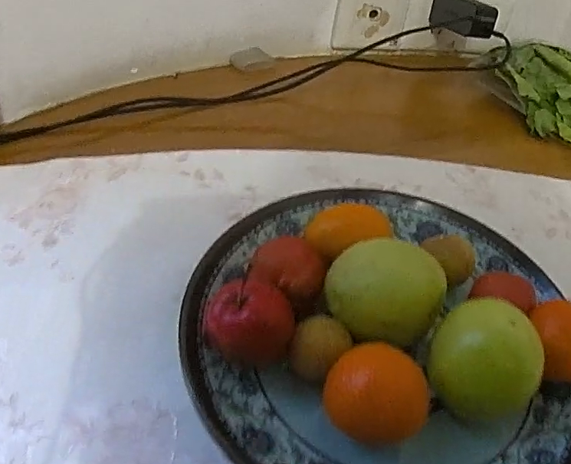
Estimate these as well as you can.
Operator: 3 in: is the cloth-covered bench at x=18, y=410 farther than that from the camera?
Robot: Yes.
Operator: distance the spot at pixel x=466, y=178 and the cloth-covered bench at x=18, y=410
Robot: 11.7 in.
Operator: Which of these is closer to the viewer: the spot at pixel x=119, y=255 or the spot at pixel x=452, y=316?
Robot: The spot at pixel x=452, y=316.
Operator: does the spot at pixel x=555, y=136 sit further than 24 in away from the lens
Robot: No.
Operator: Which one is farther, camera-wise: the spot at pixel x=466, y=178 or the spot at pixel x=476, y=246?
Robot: The spot at pixel x=466, y=178.
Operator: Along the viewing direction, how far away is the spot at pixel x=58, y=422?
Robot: 6.1 in.
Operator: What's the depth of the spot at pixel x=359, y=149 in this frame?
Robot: 13.1 in.
